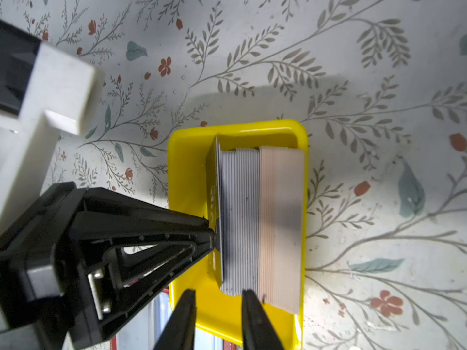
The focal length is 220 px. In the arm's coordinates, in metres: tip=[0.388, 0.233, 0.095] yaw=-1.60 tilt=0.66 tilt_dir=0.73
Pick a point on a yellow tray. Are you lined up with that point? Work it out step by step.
Yellow tray: at (218, 320)
Spot straight below the gripper: (252, 270)
Error right in the image ≈ -0.031 m
Error up in the image ≈ -0.045 m
Image right, in the arm's axes = (cos(yaw), sin(yaw)) = (cos(-1.60), sin(-1.60)) = (-0.029, -1.000)
Image up, in the arm's axes = (-sin(yaw), cos(yaw)) = (1.000, -0.029)
Move = error right × image right + error up × image up = -0.031 × (-0.029, -1.000) + (-0.045) × (1.000, -0.029) = (-0.044, 0.032) m
Target = tip + move = (0.388, 0.233) + (-0.044, 0.032) = (0.344, 0.265) m
Length of the move = √((-0.044)² + 0.032²) = 0.054 m
Lined up (within 0.02 m)? 0.054 ≥ 0.02, so no
